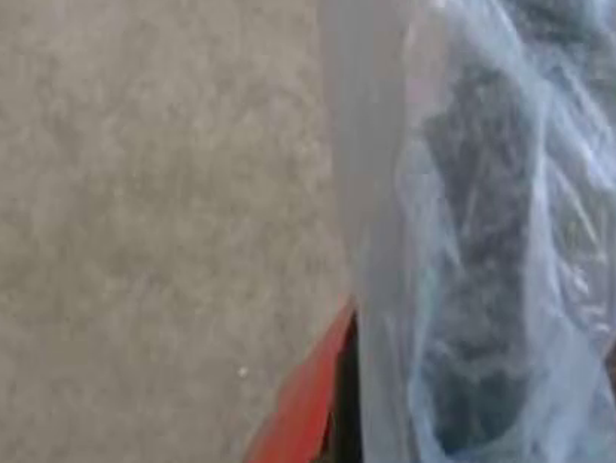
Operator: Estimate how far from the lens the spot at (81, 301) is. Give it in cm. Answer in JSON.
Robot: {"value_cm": 47.8}
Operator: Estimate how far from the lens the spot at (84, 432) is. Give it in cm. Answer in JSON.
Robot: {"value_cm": 44.2}
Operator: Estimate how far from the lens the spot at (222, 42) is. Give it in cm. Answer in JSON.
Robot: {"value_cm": 62.0}
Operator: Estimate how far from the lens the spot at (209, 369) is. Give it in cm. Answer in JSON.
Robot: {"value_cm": 49.1}
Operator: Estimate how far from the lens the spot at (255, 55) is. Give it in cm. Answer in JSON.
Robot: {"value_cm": 62.9}
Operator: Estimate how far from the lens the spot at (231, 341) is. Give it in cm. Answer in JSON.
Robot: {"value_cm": 50.7}
